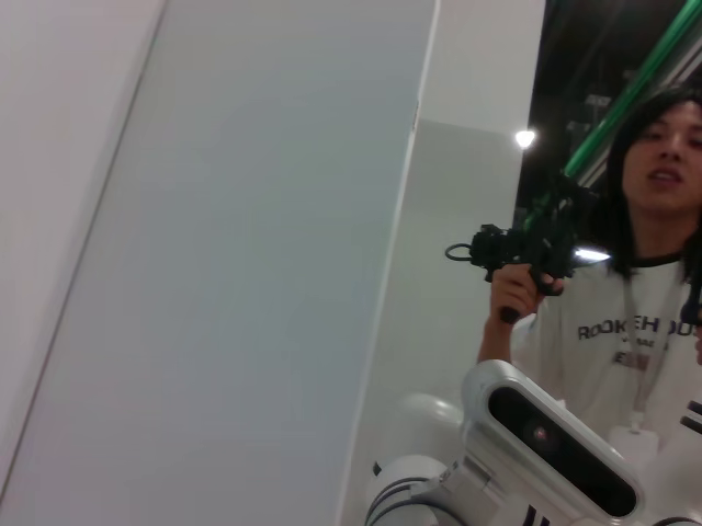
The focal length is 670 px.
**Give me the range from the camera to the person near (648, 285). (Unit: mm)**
The depth is 1128 millimeters.

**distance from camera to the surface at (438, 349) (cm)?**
179.9 centimeters from the camera.

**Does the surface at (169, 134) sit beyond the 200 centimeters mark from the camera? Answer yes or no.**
no

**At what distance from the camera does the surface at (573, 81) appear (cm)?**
Its depth is about 469.2 centimeters.

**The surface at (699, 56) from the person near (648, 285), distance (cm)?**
Close to 239.0 centimeters.

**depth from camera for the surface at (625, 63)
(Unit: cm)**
Approximately 435.1 centimeters.

